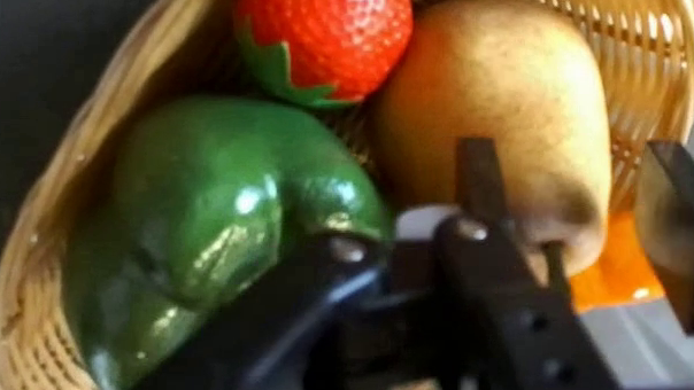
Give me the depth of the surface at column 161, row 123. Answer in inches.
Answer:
Around 8 inches.
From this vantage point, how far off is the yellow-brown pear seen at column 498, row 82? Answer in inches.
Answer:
Roughly 8 inches from the viewpoint.
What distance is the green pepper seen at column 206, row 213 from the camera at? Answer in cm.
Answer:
About 18 centimetres from the camera.
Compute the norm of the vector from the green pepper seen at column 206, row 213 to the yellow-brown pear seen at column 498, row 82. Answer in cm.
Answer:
7 centimetres
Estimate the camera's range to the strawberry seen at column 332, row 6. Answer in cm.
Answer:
It's about 19 centimetres away.
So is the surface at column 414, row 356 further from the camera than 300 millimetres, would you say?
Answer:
no
